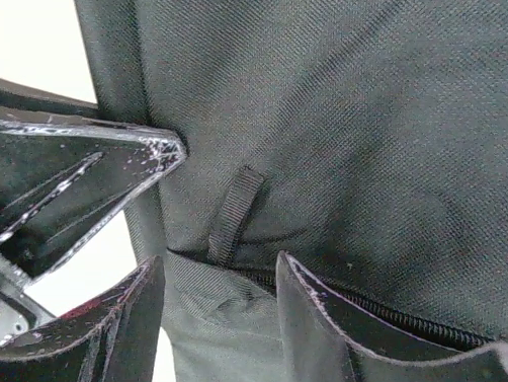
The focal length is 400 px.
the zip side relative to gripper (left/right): Right
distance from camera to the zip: 12.8 cm
